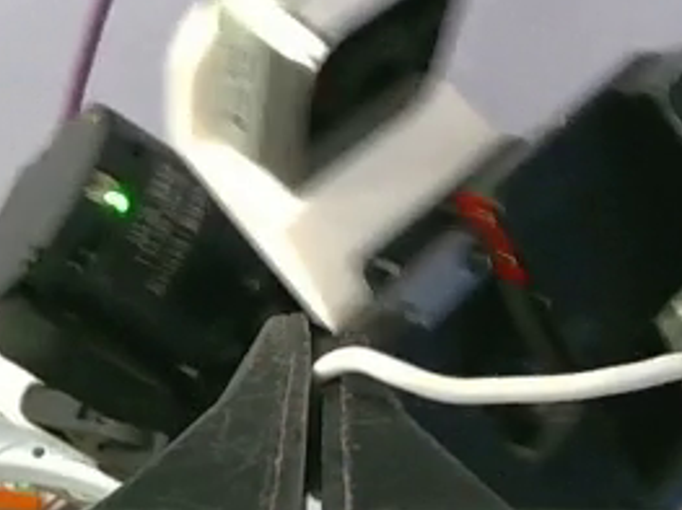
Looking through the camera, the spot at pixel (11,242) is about 0.231 m away.
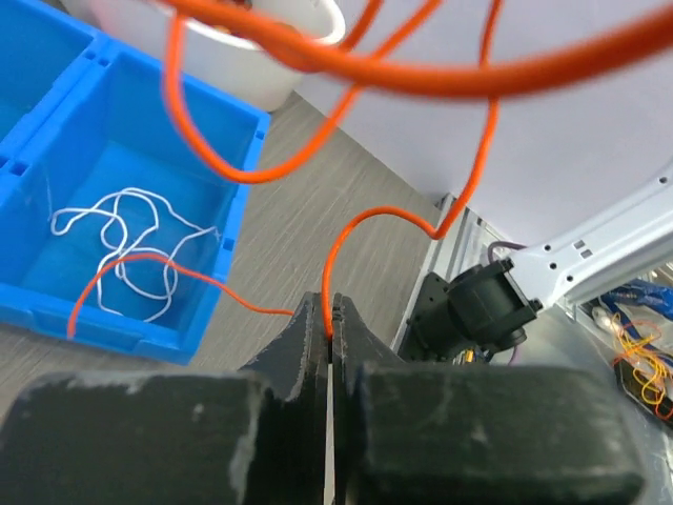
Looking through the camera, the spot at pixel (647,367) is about 0.706 m away.
